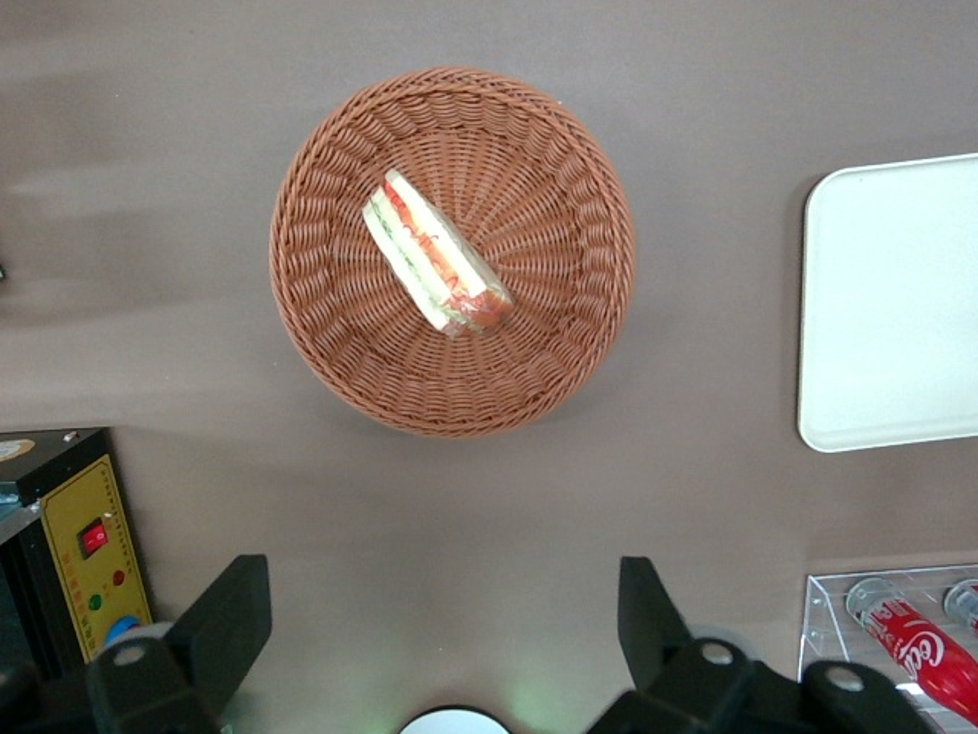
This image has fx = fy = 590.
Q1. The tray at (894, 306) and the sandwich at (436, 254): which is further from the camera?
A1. tray

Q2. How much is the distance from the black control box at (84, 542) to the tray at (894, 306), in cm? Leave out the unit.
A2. 76.2

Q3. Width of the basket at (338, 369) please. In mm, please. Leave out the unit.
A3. 289

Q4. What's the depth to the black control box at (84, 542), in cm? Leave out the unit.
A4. 51.8

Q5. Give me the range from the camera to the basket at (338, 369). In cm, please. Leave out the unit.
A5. 50.9

